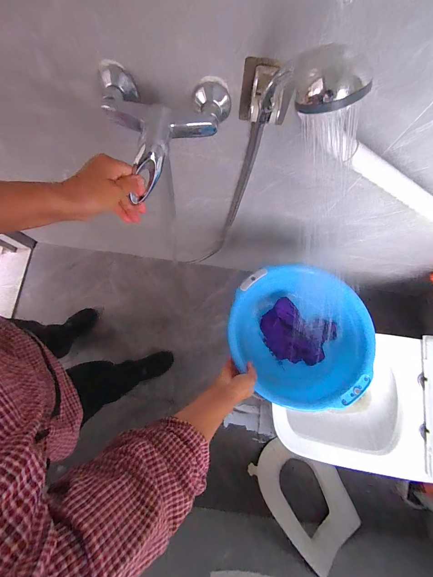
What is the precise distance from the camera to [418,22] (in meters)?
0.276

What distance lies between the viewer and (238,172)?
0.557 meters

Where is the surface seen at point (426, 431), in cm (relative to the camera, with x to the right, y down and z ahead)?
(58.4, 39.7, 71.4)

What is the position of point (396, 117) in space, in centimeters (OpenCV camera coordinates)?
(26.7, -25.3, 38.1)

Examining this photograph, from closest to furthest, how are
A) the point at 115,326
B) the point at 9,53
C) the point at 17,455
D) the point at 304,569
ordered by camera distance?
the point at 17,455, the point at 9,53, the point at 304,569, the point at 115,326

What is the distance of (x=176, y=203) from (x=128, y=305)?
2.142 feet

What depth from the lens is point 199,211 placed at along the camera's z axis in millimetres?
767

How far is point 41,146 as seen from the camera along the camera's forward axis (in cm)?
56.1

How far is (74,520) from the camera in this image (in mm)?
213

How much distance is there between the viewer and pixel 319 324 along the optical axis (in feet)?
2.088

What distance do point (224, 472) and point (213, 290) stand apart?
78.3 centimetres

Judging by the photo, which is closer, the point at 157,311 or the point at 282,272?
the point at 282,272

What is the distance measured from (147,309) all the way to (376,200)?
3.258 feet

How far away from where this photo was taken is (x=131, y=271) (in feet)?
4.104

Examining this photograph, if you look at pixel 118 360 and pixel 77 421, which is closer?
pixel 77 421

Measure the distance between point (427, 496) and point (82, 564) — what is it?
1159mm

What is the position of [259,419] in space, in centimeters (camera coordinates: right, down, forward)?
(19.6, 60.2, 118.5)

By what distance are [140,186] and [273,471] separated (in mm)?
1153

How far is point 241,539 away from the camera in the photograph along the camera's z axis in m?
0.853

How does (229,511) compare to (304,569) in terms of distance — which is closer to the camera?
(304,569)

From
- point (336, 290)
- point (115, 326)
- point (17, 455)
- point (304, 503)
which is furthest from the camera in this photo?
point (115, 326)

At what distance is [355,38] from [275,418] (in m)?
0.921

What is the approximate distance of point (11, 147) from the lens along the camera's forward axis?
1.835 ft
